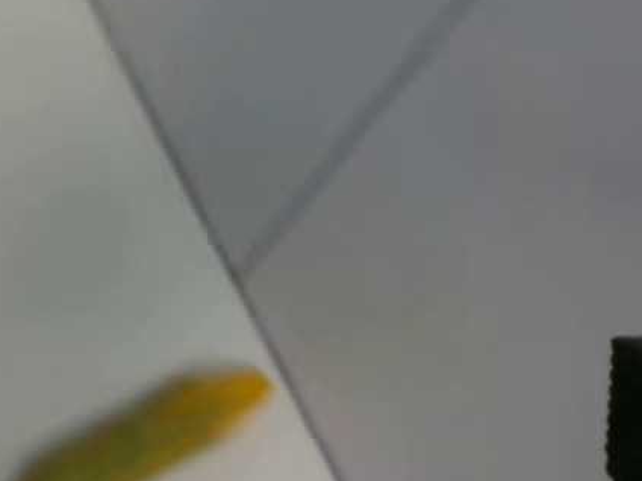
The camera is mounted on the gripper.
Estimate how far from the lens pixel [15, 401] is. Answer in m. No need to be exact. 0.56 meters, roughly.
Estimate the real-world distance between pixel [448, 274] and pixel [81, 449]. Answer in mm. About 243 millimeters, straight-line.
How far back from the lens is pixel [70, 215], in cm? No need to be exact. I'd estimate 63 centimeters.
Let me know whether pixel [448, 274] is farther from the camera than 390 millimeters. yep
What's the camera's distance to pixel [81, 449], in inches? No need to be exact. Maybe 22 inches.
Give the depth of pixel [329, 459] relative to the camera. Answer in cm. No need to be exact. That's 63 centimeters.
